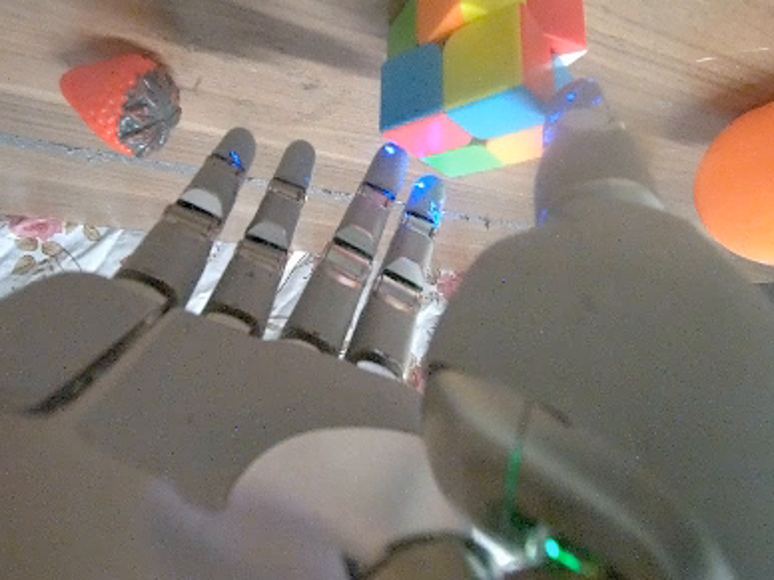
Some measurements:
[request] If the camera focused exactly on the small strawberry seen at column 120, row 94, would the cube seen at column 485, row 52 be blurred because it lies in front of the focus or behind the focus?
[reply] In front of the focus.
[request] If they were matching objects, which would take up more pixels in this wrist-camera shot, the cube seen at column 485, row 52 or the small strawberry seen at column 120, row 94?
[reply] The cube.
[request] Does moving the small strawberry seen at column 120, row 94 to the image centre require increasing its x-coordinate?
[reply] Yes.
